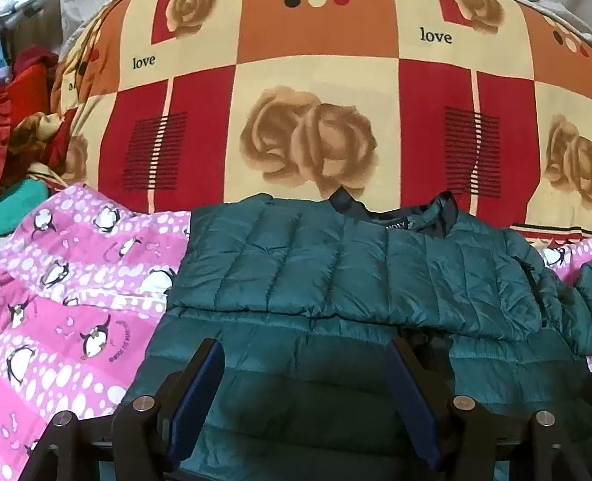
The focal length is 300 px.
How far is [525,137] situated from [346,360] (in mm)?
467

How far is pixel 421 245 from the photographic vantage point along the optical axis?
32.2cm

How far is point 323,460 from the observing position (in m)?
0.15

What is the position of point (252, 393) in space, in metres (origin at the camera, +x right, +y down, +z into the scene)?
(-0.032, 0.107, 0.191)

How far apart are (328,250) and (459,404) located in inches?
9.33

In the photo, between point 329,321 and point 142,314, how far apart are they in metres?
0.19

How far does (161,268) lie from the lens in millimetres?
325

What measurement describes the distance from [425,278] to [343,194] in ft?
0.58

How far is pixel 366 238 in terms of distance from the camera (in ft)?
1.06

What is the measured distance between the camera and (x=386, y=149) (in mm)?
413

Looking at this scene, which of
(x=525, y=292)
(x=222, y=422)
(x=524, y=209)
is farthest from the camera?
(x=524, y=209)

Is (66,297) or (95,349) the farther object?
(66,297)

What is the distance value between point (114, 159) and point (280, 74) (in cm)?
33.1

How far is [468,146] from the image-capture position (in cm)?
39.4

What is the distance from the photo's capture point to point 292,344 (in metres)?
0.23

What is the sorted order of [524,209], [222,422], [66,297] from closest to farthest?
[222,422] < [66,297] < [524,209]

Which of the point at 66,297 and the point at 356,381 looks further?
the point at 66,297

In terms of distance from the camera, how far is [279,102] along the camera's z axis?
425 millimetres

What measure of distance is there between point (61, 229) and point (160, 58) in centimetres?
34.8

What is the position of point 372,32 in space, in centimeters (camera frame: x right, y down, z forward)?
(11.6, -33.2, 38.2)

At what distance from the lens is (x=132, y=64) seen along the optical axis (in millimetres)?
455

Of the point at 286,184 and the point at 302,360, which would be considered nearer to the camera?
the point at 302,360

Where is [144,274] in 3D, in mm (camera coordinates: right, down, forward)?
(-176, 36, 315)
